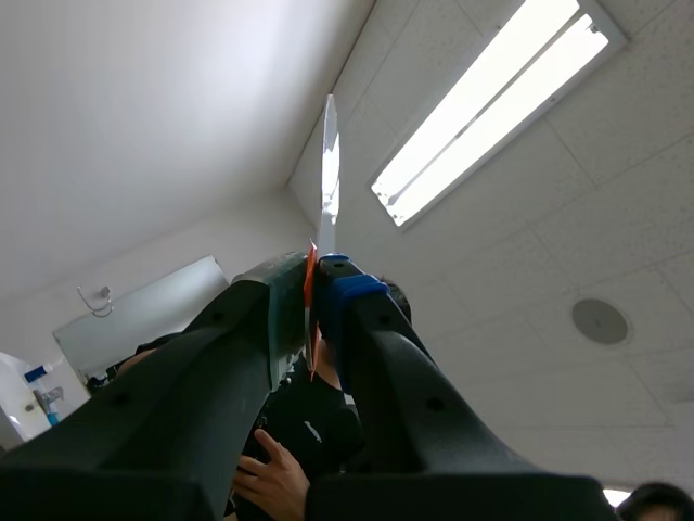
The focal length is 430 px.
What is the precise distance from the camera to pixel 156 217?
6.666 ft

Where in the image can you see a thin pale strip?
[329,164]

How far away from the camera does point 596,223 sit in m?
1.287

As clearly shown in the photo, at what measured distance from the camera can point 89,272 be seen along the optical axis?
2121mm

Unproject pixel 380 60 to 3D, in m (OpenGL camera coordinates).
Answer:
(0.097, 0.737, -1.575)

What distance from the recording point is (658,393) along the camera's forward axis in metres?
1.416

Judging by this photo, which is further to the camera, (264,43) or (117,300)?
(117,300)

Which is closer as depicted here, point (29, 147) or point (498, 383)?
point (29, 147)

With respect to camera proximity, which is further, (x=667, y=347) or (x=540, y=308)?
(x=540, y=308)

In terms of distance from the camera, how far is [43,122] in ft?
3.869

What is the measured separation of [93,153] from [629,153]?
1.634 m

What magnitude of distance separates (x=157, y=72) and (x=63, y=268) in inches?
47.58

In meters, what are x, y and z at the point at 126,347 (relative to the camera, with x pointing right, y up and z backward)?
(-1.377, -0.544, -2.546)

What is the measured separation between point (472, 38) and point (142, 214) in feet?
5.066

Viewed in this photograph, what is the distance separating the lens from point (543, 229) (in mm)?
1434

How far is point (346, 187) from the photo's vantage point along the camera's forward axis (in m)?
2.131

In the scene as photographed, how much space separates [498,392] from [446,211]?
0.953 metres

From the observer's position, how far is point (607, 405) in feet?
5.250

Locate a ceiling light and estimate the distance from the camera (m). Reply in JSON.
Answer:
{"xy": [488, 103], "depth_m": 1.341}
